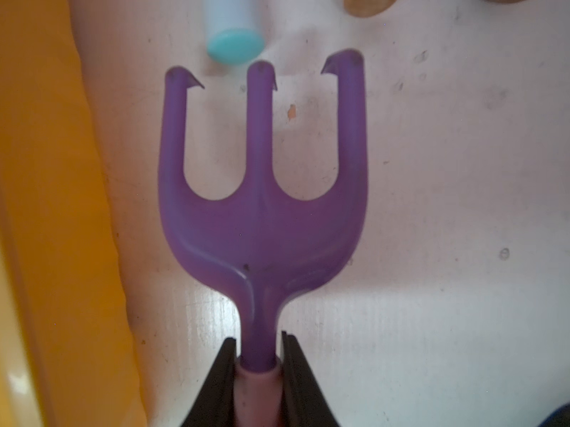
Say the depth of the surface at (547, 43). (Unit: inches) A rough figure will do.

Roughly 5 inches.

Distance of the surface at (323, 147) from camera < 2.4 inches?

Nope.

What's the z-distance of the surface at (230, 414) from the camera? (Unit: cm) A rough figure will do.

Around 7 centimetres.

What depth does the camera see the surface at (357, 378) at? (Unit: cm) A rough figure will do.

Roughly 14 centimetres from the viewpoint.

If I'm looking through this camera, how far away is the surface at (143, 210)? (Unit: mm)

117 millimetres.

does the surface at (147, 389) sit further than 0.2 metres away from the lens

Nope.

